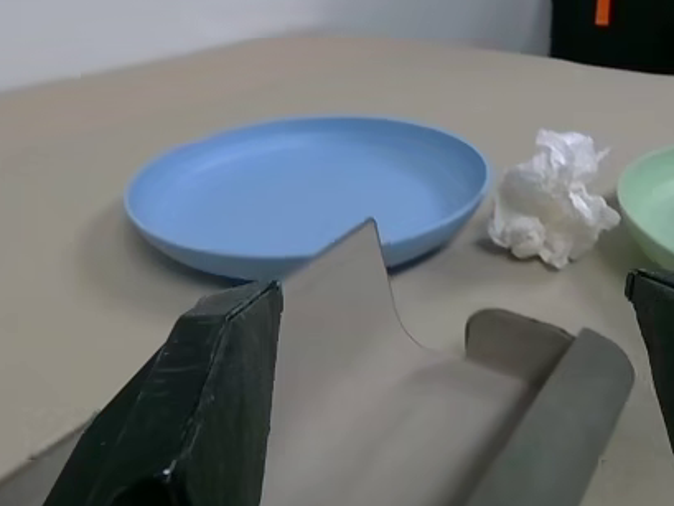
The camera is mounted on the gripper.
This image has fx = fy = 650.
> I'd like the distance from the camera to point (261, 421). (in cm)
8.9 cm, roughly.
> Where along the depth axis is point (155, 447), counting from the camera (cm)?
It's about 6.3 cm away.
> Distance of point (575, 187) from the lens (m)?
Point (575, 187) sits about 0.277 m away.
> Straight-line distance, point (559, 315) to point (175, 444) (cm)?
Straight line: 22.2 cm.
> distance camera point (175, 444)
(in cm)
I'd estimate 6.3 cm.
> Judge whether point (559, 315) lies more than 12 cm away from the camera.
yes
